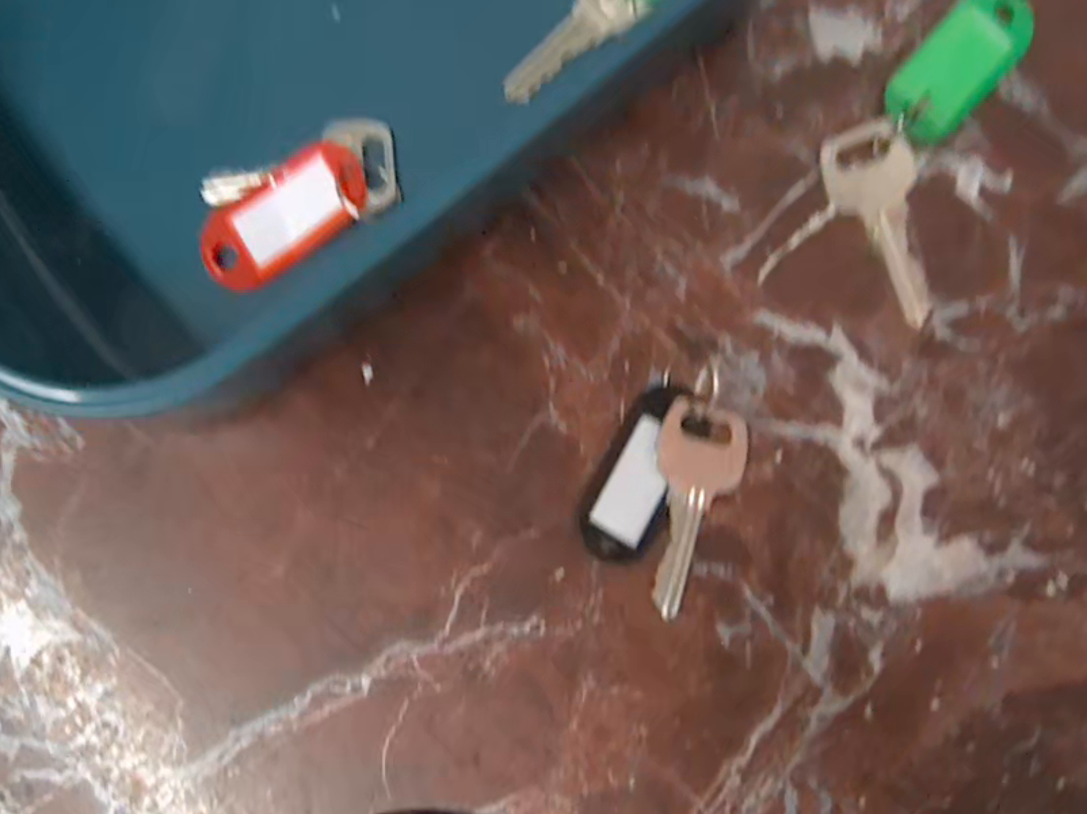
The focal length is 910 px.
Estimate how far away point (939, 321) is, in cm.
24.6
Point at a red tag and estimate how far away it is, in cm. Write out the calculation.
Position in the image: (294, 216)
Opposite edges: (208, 270), (361, 162)
Size in pixels = √((361 − 208)² + (270 − 162)²) = 187 px
Physical size ≈ 5.0 cm
Distance = focal length × physical size / size in pixels = 910 × 5.0 / 187 = 24.3 cm
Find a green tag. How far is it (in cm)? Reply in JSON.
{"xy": [980, 41], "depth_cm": 24.9}
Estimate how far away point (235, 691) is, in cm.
24.4
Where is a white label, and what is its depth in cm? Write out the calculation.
Position in the image: (628, 497)
Opposite edges: (611, 536), (658, 444)
Size in pixels = √((658 − 611)² + (536 − 444)²) = 103 px
Physical size ≈ 2.6 cm
Distance = focal length × physical size / size in pixels = 910 × 2.6 / 103 = 23.0 cm
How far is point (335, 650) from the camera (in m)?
0.244
